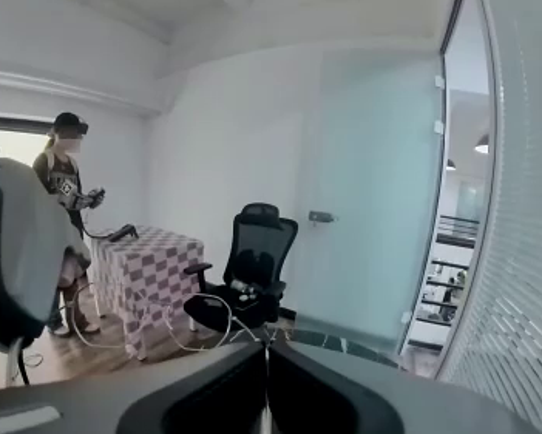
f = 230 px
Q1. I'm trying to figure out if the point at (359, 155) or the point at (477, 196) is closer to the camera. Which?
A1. the point at (359, 155)

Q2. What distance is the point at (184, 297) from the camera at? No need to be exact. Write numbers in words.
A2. one hundred sixty-six centimetres

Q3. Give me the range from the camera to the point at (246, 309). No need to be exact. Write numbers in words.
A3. one hundred forty-two centimetres

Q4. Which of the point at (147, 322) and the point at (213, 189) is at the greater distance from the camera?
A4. the point at (213, 189)

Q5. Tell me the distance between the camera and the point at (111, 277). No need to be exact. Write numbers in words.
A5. one hundred thirty-one centimetres

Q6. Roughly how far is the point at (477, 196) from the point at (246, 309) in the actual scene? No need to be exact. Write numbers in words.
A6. three hundred twenty-one centimetres

